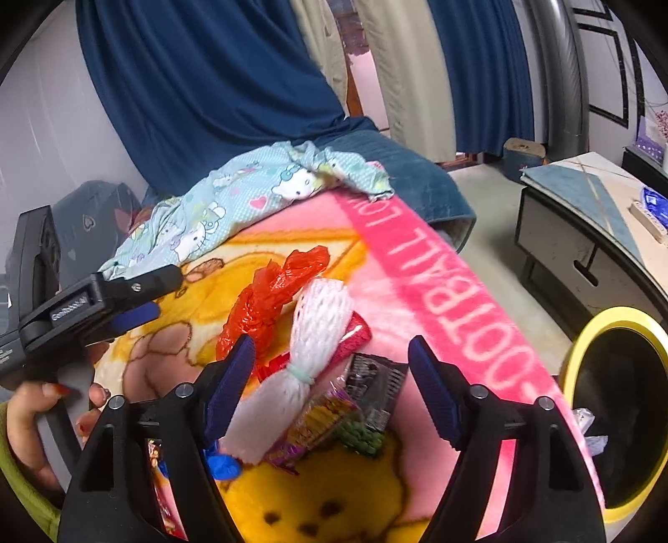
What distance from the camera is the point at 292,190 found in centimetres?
42.1

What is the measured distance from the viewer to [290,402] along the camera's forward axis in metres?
0.15

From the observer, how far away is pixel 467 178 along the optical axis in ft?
4.76

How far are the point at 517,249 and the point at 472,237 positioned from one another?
0.23m

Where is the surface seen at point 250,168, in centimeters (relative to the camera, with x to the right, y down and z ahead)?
(-17.4, -22.5, 49.6)

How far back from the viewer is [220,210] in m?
0.42

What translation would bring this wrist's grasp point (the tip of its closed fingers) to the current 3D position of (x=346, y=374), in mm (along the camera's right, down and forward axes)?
(10, 40, 57)

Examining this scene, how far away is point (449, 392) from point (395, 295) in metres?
0.17

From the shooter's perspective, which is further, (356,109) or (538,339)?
(356,109)

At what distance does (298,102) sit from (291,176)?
881 millimetres

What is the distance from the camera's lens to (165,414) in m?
0.06

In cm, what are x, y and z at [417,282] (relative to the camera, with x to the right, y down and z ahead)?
(8.4, 0.8, 24.1)

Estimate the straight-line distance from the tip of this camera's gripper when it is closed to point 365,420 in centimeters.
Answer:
6.5

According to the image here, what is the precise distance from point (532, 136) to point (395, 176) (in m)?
1.69

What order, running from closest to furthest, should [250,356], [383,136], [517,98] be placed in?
1. [250,356]
2. [383,136]
3. [517,98]

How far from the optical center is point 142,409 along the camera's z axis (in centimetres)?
6.2

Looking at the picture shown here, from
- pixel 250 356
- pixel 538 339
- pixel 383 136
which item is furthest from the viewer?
pixel 383 136

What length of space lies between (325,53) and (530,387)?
4.839 ft

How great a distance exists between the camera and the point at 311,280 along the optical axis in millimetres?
165

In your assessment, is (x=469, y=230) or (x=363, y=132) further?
(x=363, y=132)

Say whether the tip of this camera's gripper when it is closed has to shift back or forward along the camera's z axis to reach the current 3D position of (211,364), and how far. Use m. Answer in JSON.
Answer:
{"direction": "back", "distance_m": 0.040}

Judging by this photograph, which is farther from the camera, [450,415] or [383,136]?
[383,136]

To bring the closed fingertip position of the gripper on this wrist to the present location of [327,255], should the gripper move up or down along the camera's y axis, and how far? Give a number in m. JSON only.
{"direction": "up", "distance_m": 0.050}

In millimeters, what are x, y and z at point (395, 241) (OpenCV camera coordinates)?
(75, -39, 295)

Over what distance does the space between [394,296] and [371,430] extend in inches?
5.07

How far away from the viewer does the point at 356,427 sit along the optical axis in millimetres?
145

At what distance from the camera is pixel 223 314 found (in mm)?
287
